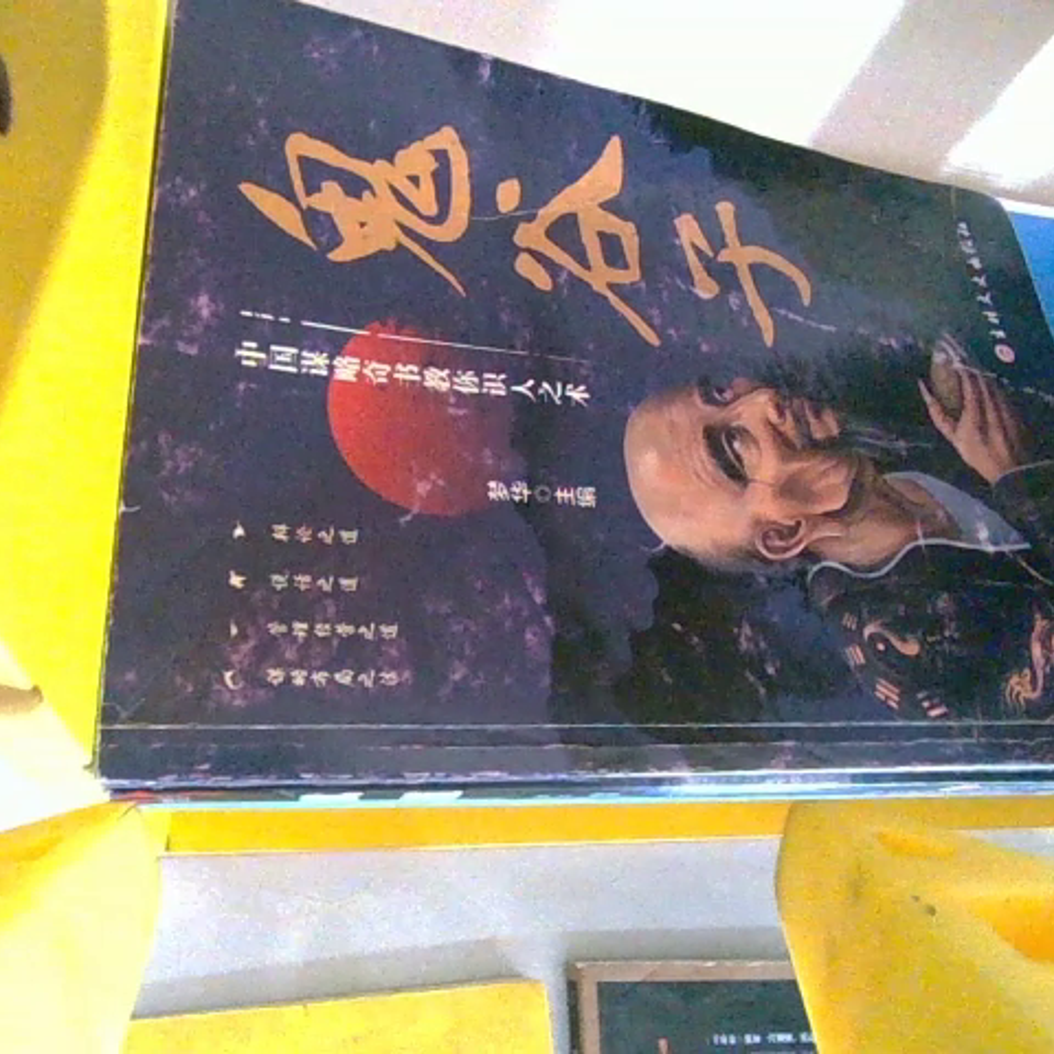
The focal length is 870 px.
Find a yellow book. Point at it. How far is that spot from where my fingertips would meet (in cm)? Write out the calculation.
Where the fingertips would meet: at (468, 846), depth ≈ 9.4 cm
Yellow book: at (468, 1019), depth ≈ 27.2 cm
Ahead = object depth - fingertip depth = 27.2 - 9.4 = 17.8 cm
Right of the fingertips ≈ 0.3 cm
Down from the fingertips ≈ 12.2 cm
Distance = sqrt(ahead^2 + right^2 + down^2) = sqrt(17.8^2 + 0.3^2 + 12.2^2) = 21.6 cm
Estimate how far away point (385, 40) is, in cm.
18.2
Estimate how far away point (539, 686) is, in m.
0.15
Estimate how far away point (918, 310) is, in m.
0.20
